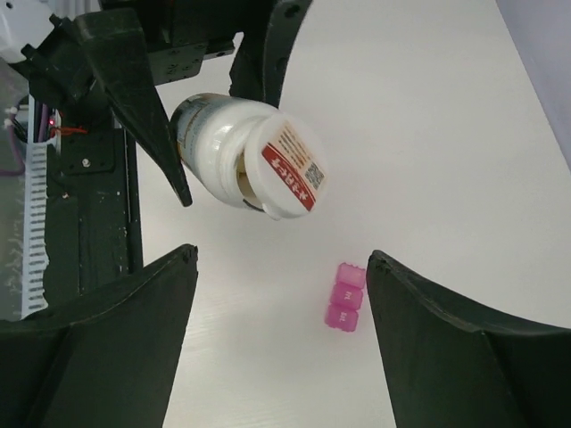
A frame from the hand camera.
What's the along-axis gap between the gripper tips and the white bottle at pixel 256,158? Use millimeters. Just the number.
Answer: 12
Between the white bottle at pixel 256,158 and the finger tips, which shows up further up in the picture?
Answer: The white bottle at pixel 256,158
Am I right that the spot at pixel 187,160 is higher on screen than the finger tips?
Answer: Yep
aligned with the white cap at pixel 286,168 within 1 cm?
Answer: Nope
